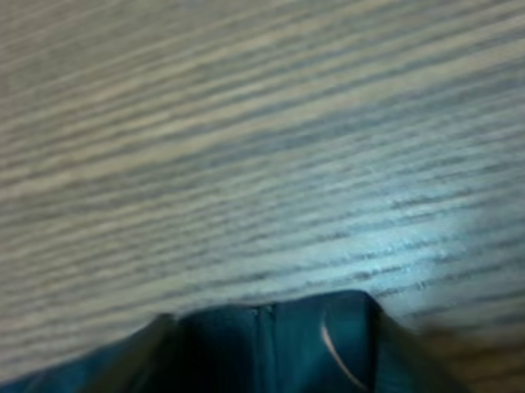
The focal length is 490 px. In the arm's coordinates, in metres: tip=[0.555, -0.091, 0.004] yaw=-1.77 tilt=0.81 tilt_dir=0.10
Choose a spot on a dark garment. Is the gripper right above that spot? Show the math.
Dark garment: at (303, 366)
Spot straight below the gripper: (282, 341)
Offset right in the picture ≈ 0.004 m
Offset up in the picture ≈ -0.005 m
Picture right, in the arm's axes = (cos(yaw), sin(yaw)) = (cos(-1.77), sin(-1.77)) = (-0.198, -0.980)
Picture up, in the arm's axes = (-sin(yaw), cos(yaw)) = (0.980, -0.198)
Move = offset right · picture right + offset up · picture up = 0.004 · (-0.198, -0.980) + (-0.005) · (0.980, -0.198) = (-0.006, -0.003) m
New position = tip + move = (0.555, -0.091) + (-0.006, -0.003) = (0.549, -0.094) m
Distance to move = √((-0.006)² + (-0.003)²) = 0.007 m
Lined up (within 0.02 m)? 0.007 < 0.02, so yes
